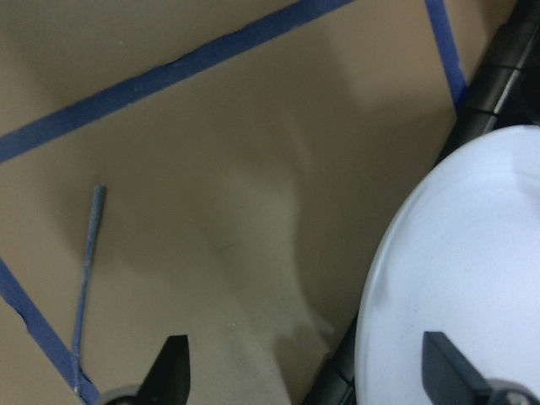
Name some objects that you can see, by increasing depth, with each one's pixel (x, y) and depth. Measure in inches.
1. thin blue stick: [99, 191], 7.0 in
2. white plate: [460, 258], 7.9 in

